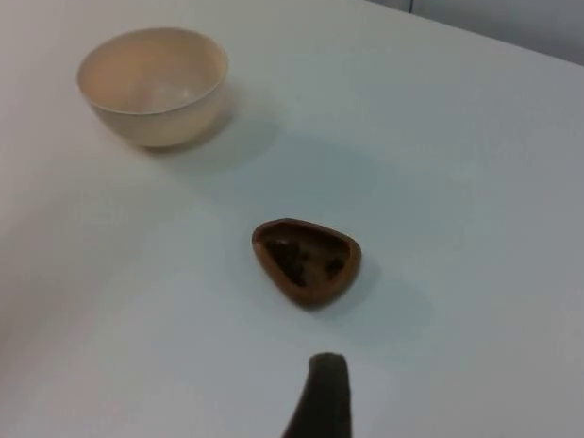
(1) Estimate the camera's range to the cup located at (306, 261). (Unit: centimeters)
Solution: about 47.8 cm
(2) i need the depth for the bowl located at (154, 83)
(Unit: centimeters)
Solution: about 63.1 cm
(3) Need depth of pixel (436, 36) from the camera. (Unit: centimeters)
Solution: about 72.5 cm
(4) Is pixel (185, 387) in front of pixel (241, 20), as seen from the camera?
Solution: yep
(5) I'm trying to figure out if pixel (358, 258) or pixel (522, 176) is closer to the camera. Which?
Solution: pixel (358, 258)
